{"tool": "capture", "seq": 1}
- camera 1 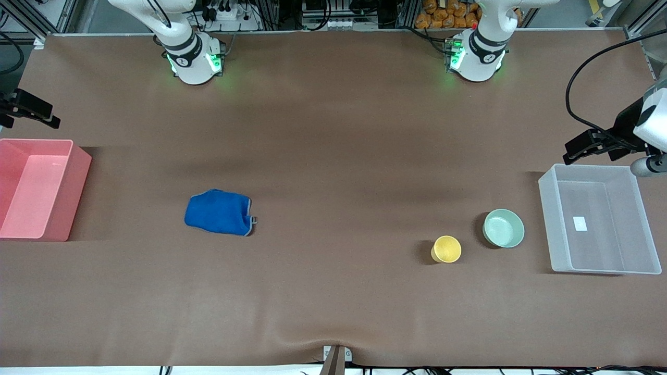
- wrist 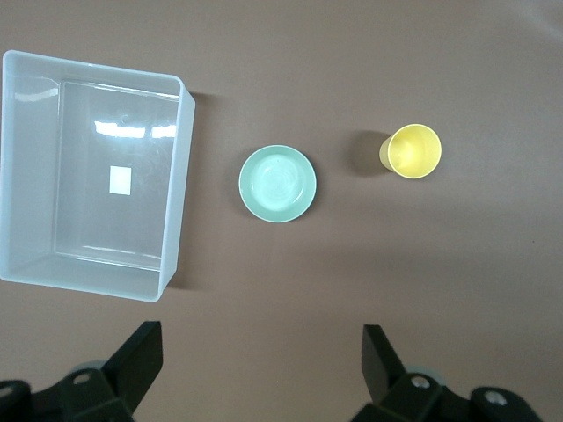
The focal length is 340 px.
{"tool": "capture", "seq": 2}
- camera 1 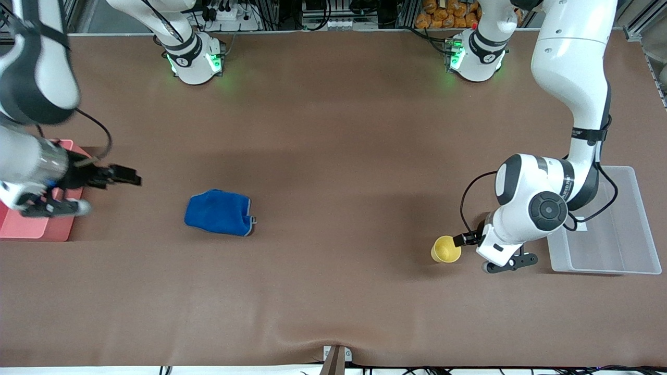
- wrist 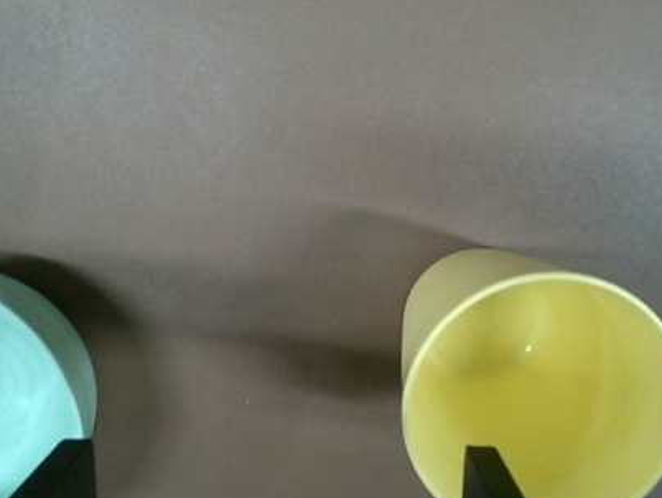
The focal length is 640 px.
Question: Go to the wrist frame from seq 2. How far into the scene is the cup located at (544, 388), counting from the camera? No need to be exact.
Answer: Approx. 24 centimeters.

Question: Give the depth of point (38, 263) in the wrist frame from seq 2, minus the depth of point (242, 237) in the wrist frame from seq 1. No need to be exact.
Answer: -34 centimeters.

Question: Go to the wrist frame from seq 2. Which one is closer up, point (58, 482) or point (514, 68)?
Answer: Point (58, 482).

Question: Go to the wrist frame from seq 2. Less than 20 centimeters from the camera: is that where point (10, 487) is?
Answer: No.

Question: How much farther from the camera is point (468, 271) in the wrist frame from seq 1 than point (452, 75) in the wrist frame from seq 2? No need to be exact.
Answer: 36 centimeters.

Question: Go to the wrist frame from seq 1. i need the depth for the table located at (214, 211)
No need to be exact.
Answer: Approx. 58 centimeters.

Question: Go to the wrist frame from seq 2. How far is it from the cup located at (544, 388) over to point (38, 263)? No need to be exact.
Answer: Approx. 20 centimeters.

